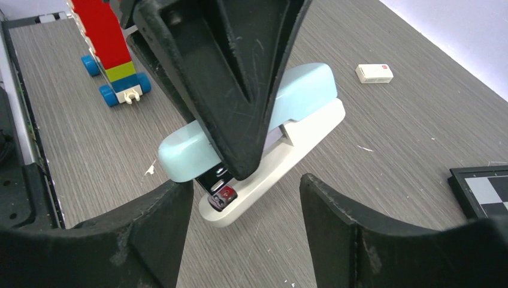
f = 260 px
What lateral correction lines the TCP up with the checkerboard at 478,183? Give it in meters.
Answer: Laterally, the checkerboard at 478,183 lies away from the gripper tips by 0.308 meters to the right.
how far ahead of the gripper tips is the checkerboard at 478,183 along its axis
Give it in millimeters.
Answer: Moving straight along its axis, the tool tip reaches the level of the checkerboard at 478,183 after 100 millimeters.
